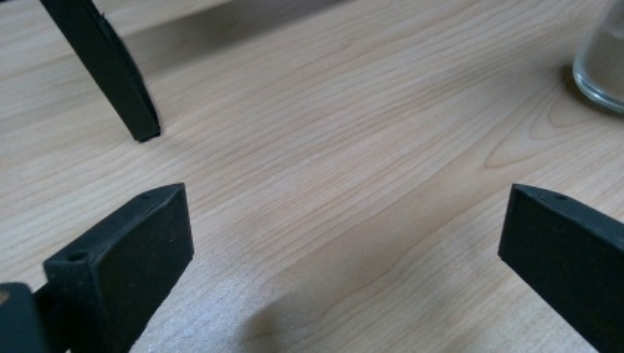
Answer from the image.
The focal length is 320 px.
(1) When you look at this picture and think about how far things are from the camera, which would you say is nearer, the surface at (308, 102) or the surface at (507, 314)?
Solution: surface at (507, 314)
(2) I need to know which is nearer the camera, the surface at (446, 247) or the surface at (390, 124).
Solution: surface at (446, 247)
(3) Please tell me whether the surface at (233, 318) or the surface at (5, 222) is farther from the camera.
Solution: surface at (5, 222)
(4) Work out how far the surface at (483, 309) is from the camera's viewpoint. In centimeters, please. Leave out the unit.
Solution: 9.4
